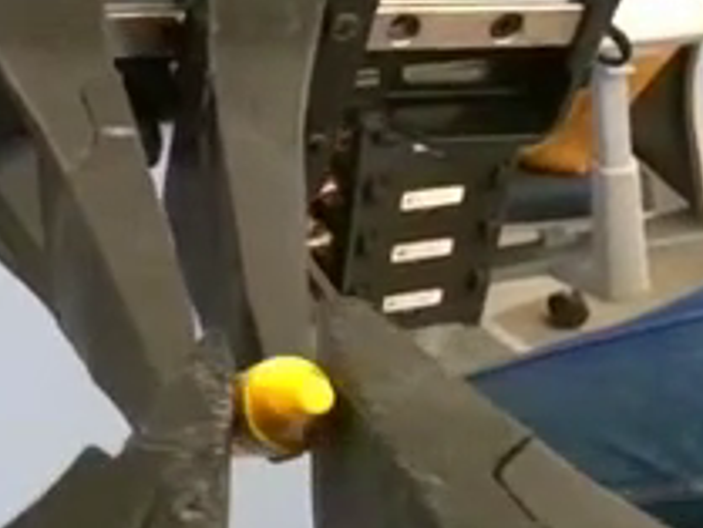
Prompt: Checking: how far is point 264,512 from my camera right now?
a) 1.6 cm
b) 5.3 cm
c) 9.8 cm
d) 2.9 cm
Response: c) 9.8 cm

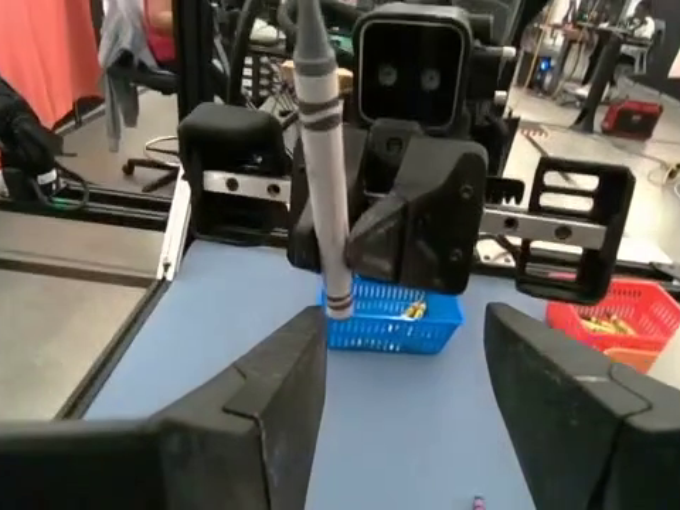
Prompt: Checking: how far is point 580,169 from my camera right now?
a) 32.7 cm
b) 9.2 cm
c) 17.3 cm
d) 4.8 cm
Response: c) 17.3 cm

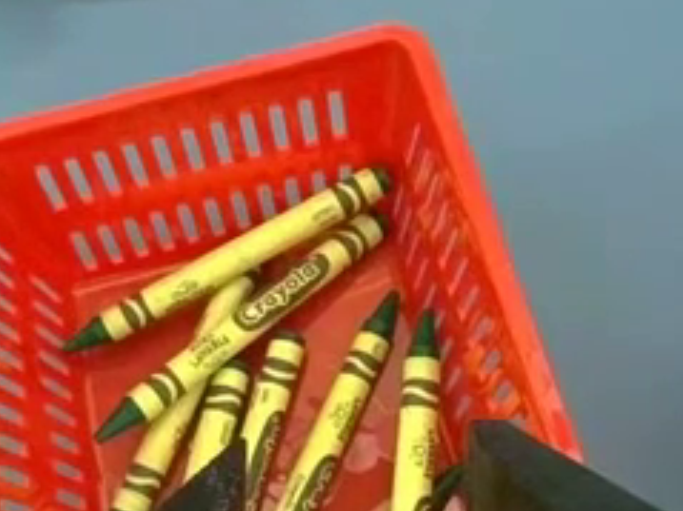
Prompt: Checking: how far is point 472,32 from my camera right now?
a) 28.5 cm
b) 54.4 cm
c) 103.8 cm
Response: a) 28.5 cm

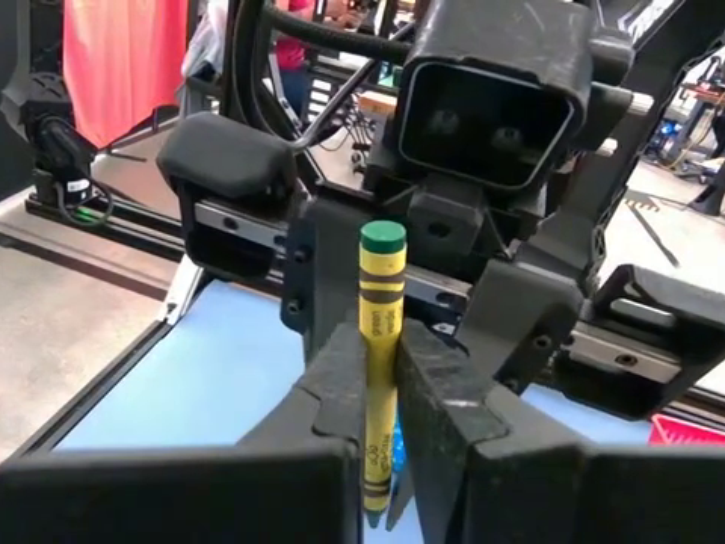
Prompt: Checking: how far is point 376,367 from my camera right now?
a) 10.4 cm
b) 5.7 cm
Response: a) 10.4 cm

